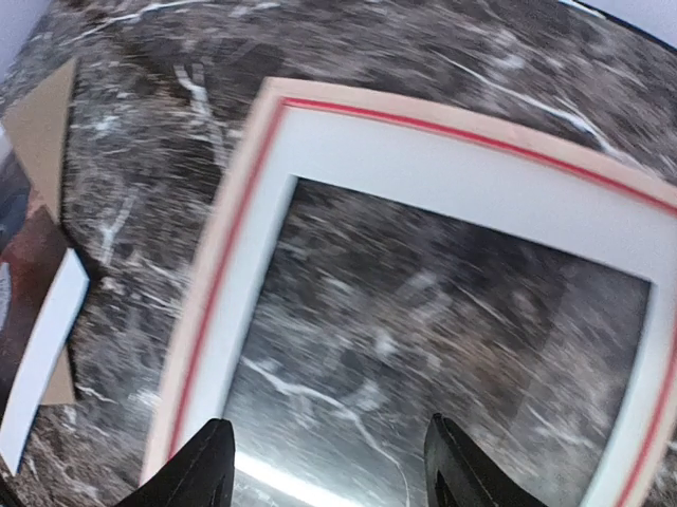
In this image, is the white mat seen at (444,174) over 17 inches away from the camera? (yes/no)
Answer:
No.
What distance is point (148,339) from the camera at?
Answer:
Close to 24.5 centimetres.
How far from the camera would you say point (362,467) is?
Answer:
The camera is 20.0 centimetres from point (362,467).
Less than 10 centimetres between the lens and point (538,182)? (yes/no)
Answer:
No.
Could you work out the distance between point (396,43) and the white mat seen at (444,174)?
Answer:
About 11.6 centimetres, straight-line.
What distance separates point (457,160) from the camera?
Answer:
I'd estimate 21.5 centimetres.
